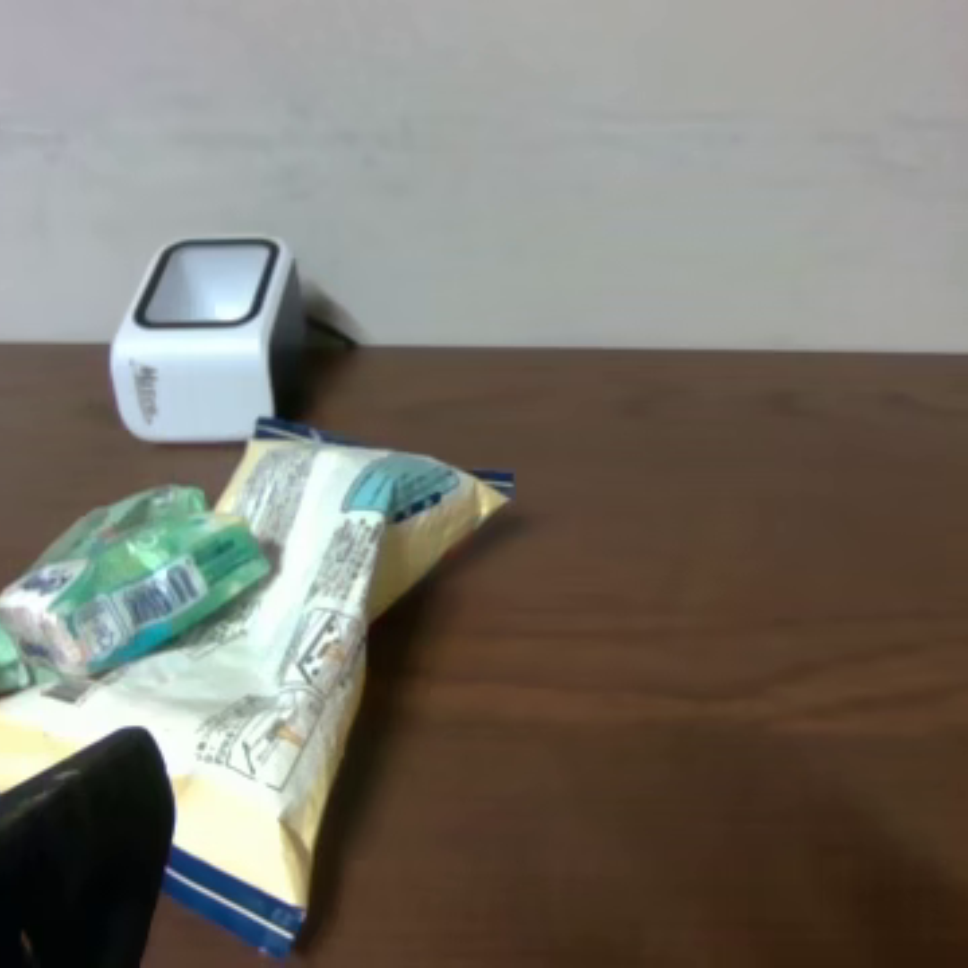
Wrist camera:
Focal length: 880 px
### Is the packet @ (240,697) inside 100 mm of the manipulator's finger tips? Reply YES or NO.
NO.

